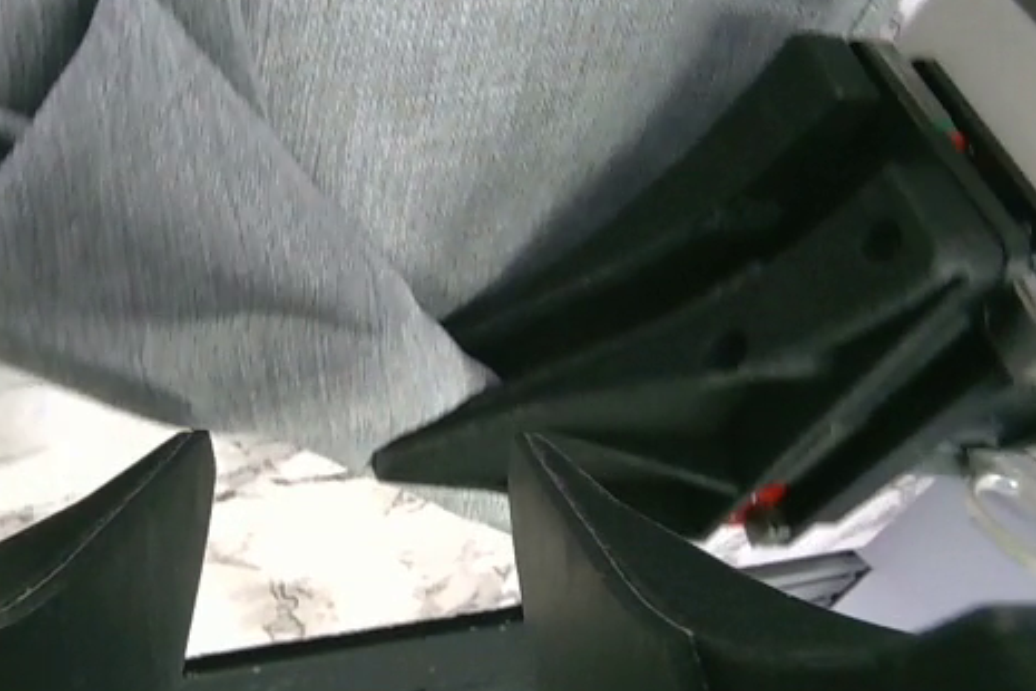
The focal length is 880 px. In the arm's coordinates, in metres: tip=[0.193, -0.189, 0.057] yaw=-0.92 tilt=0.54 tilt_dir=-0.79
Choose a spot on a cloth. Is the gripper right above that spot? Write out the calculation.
Cloth: pixel (288, 70)
Where the gripper would land: (298, 367)
Offset right in the image ≈ 0.014 m
Offset up in the image ≈ 0.046 m
Image right, in the arm's axes = (cos(yaw), sin(yaw)) = (cos(-0.92), sin(-0.92)) = (0.606, -0.796)
Image up, in the arm's axes = (-sin(yaw), cos(yaw)) = (0.796, 0.606)
Move = offset right * image right + offset up * image up = 0.014 * (0.606, -0.796) + 0.046 * (0.796, 0.606) = (0.045, 0.017) m
New position = tip + move = (0.193, -0.189) + (0.045, 0.017) = (0.238, -0.172) m
Length of the move = sqrt(0.045^2 + 0.017^2) = 0.048 m
Lined up (within 0.02 m)? 0.048 >= 0.02, so no
